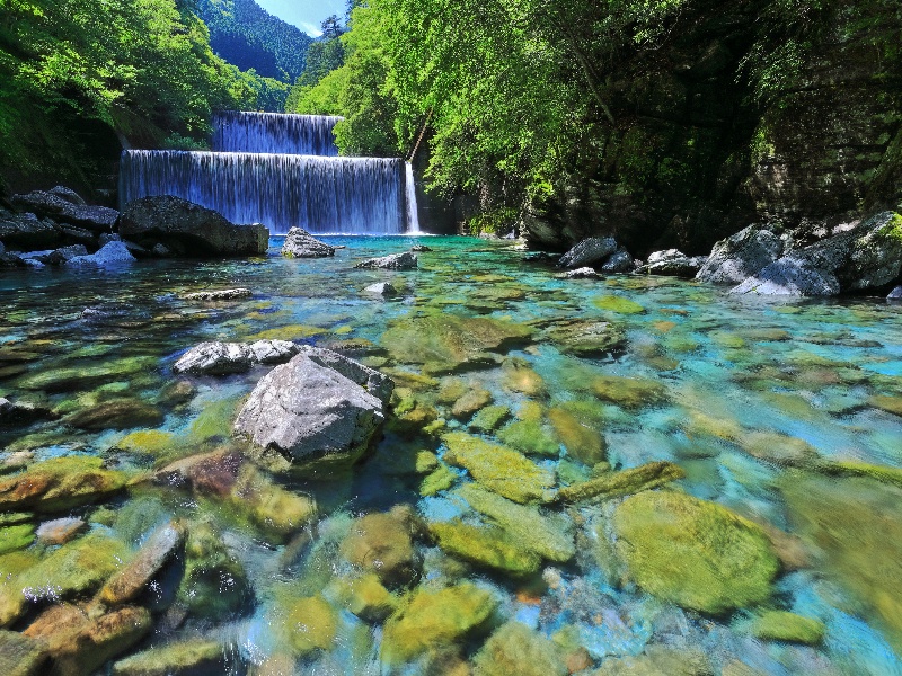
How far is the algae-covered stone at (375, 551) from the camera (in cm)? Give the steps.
Edge pixels: (397, 506), (397, 588)
Physical span ≈ 31.8 cm
Span in pixels = 588 − 506 = 82 px
Focal length ≈ 490 px
Distance from the camera = focal length × physical span ÷ span in pixels = 490 × 31.8 ÷ 82 = 190.0 cm
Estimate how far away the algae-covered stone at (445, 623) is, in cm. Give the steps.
Edge pixels: (380, 646), (494, 597)
Physical span ≈ 39.7 cm
Span in pixels = √((494 − 380)² + (646 − 597)²) = 124 px
Distance from the camera = focal length × physical span ÷ span in pixels = 490 × 39.7 ÷ 124 = 156.9 cm
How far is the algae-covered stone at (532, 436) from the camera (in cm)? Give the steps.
Edge pixels: (496, 434), (558, 441)
Physical span ≈ 35.0 cm
Span in pixels = √((558 − 496)² + (441 − 434)²) = 62 px
Distance from the camera = focal length × physical span ÷ span in pixels = 490 × 35.0 ÷ 62 = 276.6 cm
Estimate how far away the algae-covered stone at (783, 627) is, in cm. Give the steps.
Edge pixels: (752, 622), (824, 630)
Physical span ≈ 22.8 cm
Span in pixels = √((824 − 752)² + (630 − 622)²) = 72 px
Distance from the camera = focal length × physical span ÷ span in pixels = 490 × 22.8 ÷ 72 = 155.2 cm
